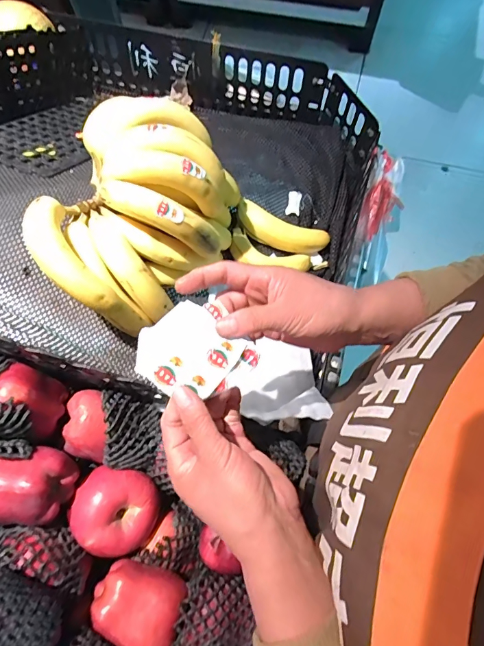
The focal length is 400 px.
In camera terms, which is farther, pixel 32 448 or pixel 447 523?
pixel 32 448

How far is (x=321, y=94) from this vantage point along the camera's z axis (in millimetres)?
865

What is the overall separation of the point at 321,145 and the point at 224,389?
0.678 meters

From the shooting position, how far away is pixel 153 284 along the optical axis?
498 mm

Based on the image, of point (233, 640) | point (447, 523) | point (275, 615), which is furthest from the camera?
point (233, 640)

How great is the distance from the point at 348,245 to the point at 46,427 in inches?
20.87

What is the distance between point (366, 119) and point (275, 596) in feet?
2.531

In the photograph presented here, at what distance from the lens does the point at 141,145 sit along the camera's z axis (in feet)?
1.568

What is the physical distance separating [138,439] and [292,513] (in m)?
0.219

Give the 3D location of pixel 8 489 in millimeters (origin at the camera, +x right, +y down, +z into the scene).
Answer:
(-227, 162, 389)

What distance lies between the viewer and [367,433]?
0.796 feet

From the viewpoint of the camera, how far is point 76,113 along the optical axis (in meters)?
0.820

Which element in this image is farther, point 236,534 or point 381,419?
point 236,534

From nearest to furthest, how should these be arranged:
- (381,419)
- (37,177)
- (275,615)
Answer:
(381,419)
(275,615)
(37,177)

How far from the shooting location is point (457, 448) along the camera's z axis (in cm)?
18.7

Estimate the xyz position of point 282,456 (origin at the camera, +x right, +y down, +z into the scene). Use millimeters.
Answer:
(44, 148, 443)

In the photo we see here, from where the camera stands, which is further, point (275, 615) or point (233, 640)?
point (233, 640)

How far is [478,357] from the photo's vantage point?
21.7 centimetres

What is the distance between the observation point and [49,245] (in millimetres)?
426

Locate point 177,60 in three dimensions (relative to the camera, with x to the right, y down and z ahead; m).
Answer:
(-0.134, -0.550, 0.839)

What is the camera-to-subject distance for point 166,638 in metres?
0.382

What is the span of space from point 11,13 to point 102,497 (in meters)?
0.887

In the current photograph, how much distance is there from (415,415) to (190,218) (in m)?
0.347
